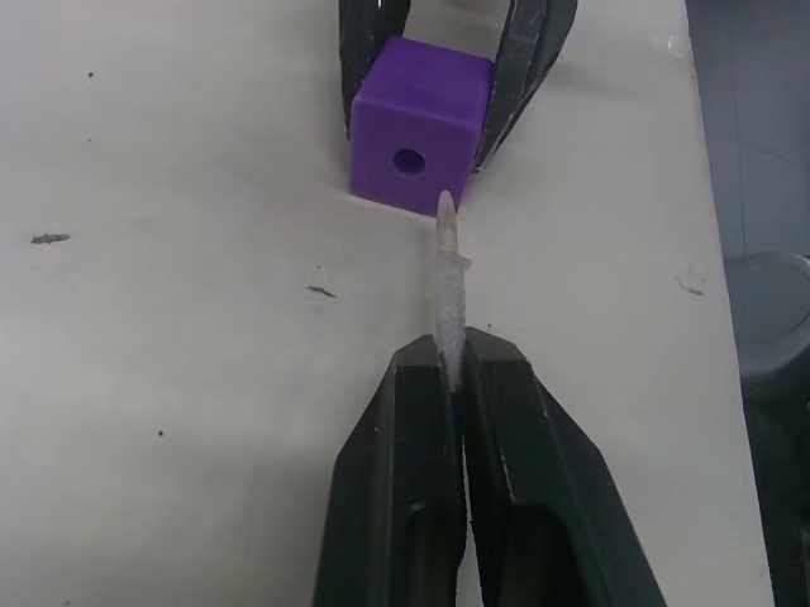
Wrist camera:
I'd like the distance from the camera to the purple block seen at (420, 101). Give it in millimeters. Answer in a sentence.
Seen from the camera, the purple block seen at (420, 101) lies at a depth of 110 mm.
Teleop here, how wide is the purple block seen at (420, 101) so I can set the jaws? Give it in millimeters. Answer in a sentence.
The width of the purple block seen at (420, 101) is 28 mm.
